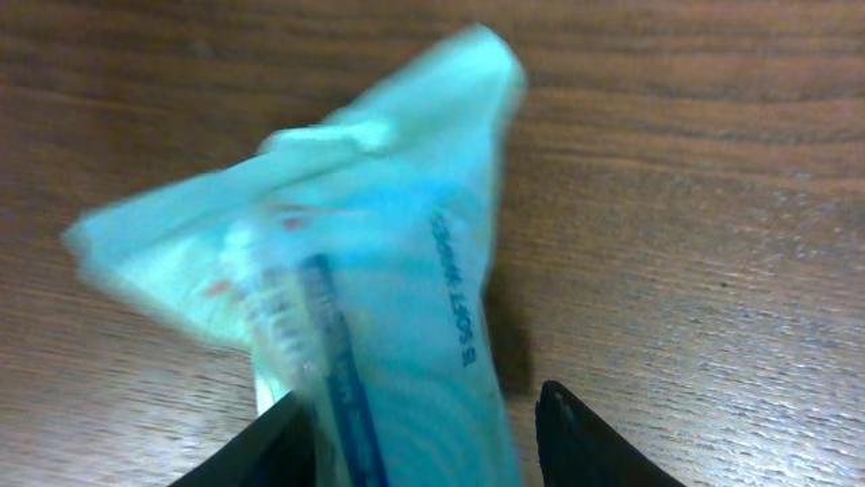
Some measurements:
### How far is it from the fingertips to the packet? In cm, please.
approx. 4.1 cm

